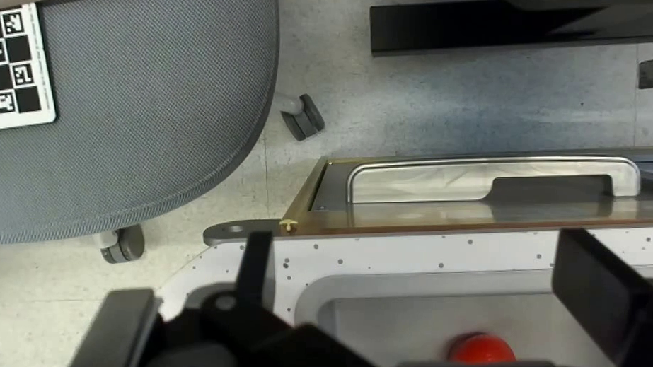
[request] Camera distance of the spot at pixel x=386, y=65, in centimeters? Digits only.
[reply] 85
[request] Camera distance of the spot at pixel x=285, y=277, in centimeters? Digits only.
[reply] 33
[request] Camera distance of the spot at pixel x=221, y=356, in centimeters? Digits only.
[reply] 10
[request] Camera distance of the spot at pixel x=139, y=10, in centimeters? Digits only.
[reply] 40
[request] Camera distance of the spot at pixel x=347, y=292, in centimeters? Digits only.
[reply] 32
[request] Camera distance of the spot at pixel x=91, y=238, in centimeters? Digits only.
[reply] 90
